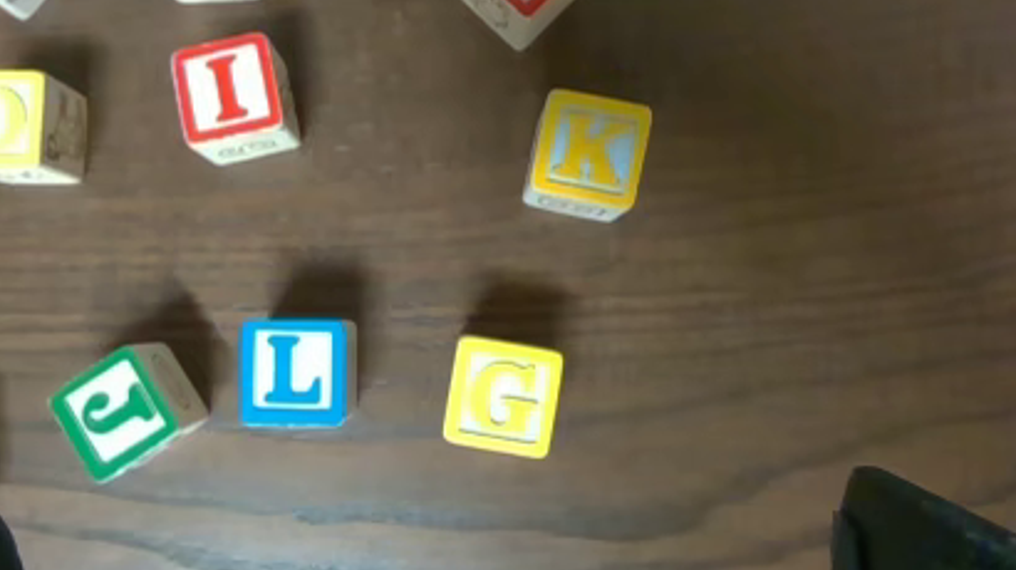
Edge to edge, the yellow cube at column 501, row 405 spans 0.030 m.
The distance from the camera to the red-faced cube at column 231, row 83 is 0.238 m.
